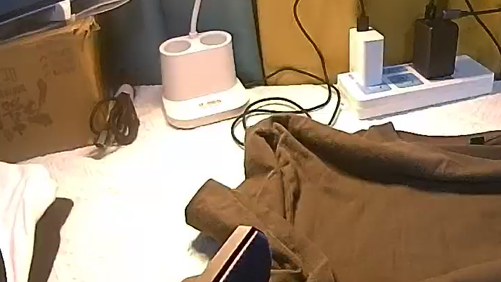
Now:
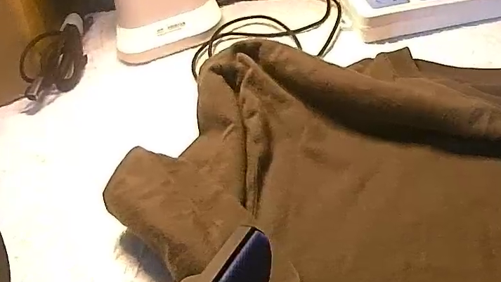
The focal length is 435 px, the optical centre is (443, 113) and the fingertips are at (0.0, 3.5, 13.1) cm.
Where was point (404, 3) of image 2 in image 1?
[387, 90]
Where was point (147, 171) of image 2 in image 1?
[221, 194]
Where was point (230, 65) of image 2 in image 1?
[270, 130]
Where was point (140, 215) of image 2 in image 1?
[220, 219]
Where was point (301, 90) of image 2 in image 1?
[319, 149]
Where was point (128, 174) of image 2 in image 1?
[207, 195]
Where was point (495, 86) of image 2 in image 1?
[452, 146]
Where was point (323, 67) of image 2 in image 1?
[335, 133]
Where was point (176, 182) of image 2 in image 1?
[241, 202]
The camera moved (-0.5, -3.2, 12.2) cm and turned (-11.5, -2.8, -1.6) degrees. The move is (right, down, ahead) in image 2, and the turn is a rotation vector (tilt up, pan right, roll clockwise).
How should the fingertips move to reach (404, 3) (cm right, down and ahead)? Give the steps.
Match in image 1: (387, 90)
Lens distortion: small
Corrected for the turn = (387, 90) rotated by (11.5, 2.8, 1.6) degrees = (409, -1)
Disparity in x = 409 − 404 = 5 px, too small to triangulate
Depth ≈ 33.5 cm
Right of the camera ≈ -3.1 cm
Down from the camera ≈ -8.7 cm
From the fingertips = (right, down, depth) − fingertips = (-3.1, -8.7, 33.5) − (0.0, 3.5, 13.1) = (-3.1, -12.2, 20.4) cm
If I closed now, would that point be between the fingertips? no
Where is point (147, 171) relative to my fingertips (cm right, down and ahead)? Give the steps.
Match in image 1: (221, 194)
Lens distortion: too large to triangulate
Depth ≈ 17.2 cm
Right of the camera ≈ -14.2 cm
Down from the camera ≈ 2.8 cm
From the fingertips = (right, down, depth) − fingertips = (-14.2, 2.8, 17.2) − (0.0, 3.5, 13.1) = (-14.2, -0.7, 4.1) cm
If I closed now, would that point be between the fingertips? no
